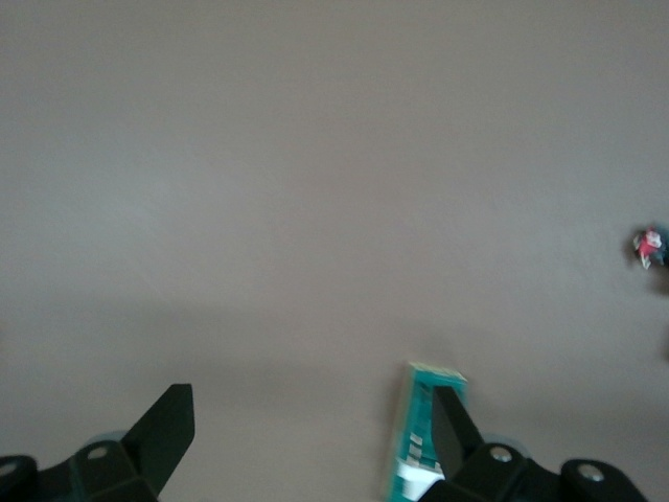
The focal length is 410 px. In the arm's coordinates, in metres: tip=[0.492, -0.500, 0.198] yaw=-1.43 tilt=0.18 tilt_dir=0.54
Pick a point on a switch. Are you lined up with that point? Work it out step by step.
Switch: pixel (422, 445)
Spot straight below the gripper: (343, 340)
Error right in the picture ~ 0.064 m
Error up in the picture ~ -0.080 m
Picture right, in the arm's axes = (cos(yaw), sin(yaw)) = (cos(-1.43), sin(-1.43)) = (0.140, -0.990)
Picture up, in the arm's axes = (-sin(yaw), cos(yaw)) = (0.990, 0.140)
Move = error right * picture right + error up * picture up = 0.064 * (0.140, -0.990) + (-0.080) * (0.990, 0.140) = (-0.070, -0.075) m
Target = tip + move = (0.492, -0.500) + (-0.070, -0.075) = (0.422, -0.575) m
Distance to move = sqrt((-0.070)**2 + (-0.075)**2) = 0.103 m
Lined up (within 0.02 m)? 0.103 >= 0.02, so no
